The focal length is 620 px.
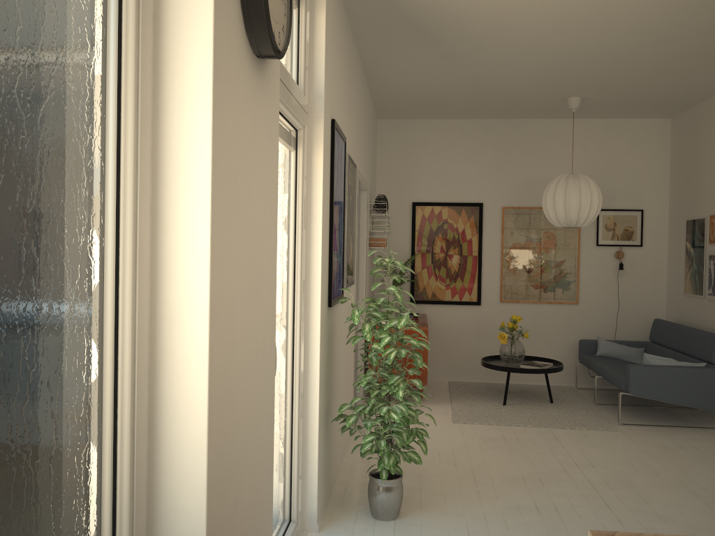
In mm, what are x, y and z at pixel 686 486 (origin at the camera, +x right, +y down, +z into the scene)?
(2016, 1369, 3792)

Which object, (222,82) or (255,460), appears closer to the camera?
(222,82)

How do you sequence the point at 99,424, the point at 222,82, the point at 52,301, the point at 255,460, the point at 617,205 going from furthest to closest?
the point at 617,205 > the point at 255,460 > the point at 222,82 > the point at 99,424 > the point at 52,301

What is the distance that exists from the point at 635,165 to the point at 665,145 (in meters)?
0.38

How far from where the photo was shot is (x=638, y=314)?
264 inches

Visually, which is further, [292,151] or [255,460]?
[292,151]

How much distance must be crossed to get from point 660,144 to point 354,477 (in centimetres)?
505

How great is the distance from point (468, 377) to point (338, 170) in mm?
4073

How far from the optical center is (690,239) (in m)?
6.09

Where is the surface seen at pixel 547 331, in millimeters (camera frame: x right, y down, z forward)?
(2083, 752, 6805)

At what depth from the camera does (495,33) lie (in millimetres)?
4198

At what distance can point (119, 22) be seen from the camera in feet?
4.31

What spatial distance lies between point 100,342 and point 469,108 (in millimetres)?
5634

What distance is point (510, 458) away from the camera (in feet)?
14.0

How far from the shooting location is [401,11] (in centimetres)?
384

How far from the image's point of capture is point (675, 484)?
3.84 meters

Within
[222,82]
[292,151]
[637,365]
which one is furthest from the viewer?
[637,365]

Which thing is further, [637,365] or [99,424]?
[637,365]

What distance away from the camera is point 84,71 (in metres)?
1.19

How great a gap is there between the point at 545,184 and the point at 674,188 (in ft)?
4.29

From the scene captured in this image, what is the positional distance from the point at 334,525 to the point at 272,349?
1.55 m

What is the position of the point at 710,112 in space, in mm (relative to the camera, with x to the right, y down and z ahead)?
(3277, -1407, 5750)

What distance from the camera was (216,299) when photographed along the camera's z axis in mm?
1448
